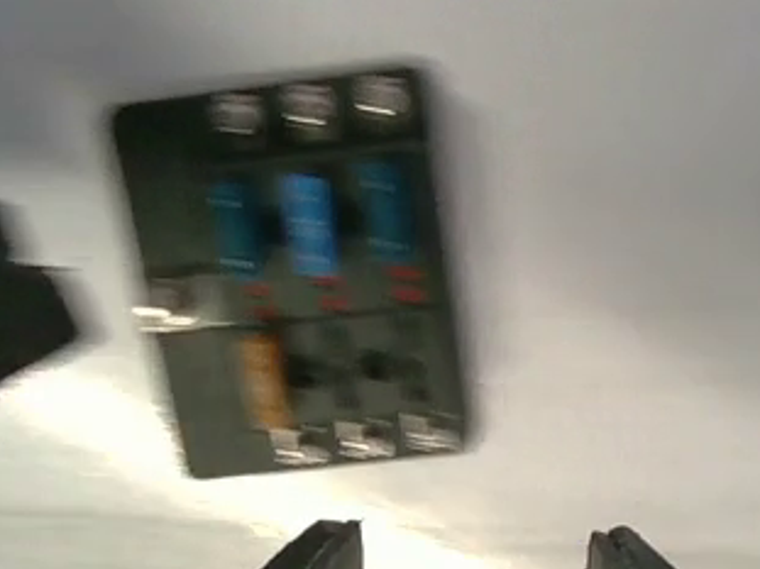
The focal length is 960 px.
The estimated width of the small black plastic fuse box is 7 centimetres.
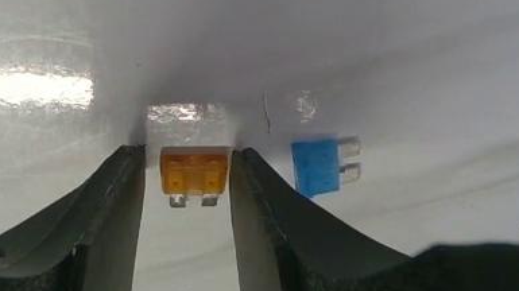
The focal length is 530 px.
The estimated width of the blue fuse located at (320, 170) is 2 centimetres.
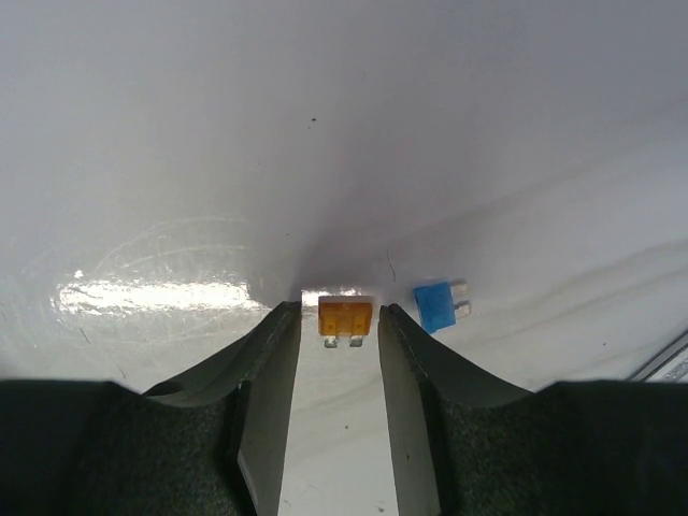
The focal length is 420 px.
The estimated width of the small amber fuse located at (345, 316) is 2 centimetres.
